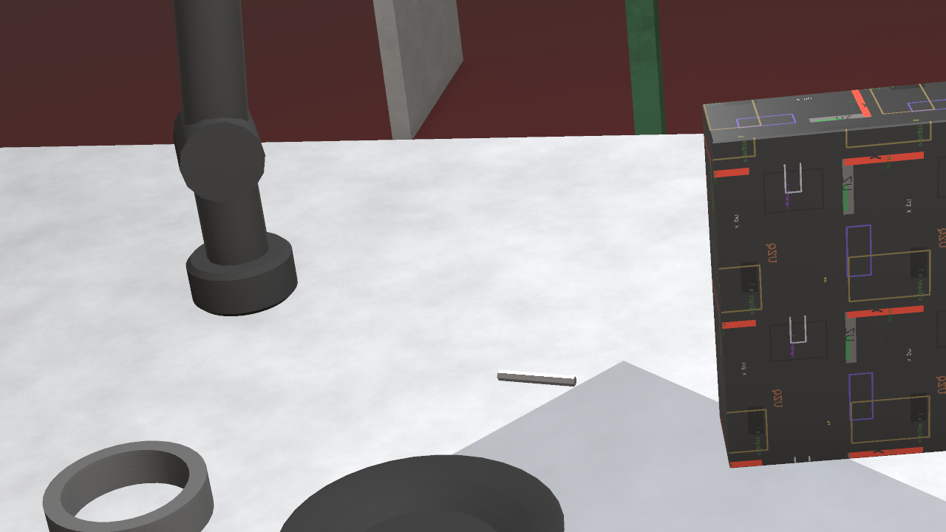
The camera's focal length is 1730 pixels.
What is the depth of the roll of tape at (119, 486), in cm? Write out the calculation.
Real size ≈ 9.9 cm
Edge pixels: (47, 486), (210, 486)
Size in the image = 210 - 47 = 163 px
Depth = focal length × real size / size in the image = 1730 × 9.9 / 163 = 105.1 cm
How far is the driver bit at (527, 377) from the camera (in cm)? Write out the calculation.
Real size ≈ 5.3 cm
Edge pixels: (497, 375), (576, 381)
Size in the image = √((576 - 497)² + (381 - 375)²) = 79 px
Depth = focal length × real size / size in the image = 1730 × 5.3 / 79 = 116.1 cm
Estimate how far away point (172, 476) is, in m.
1.054
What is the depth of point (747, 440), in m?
0.993
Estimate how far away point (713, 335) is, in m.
1.151
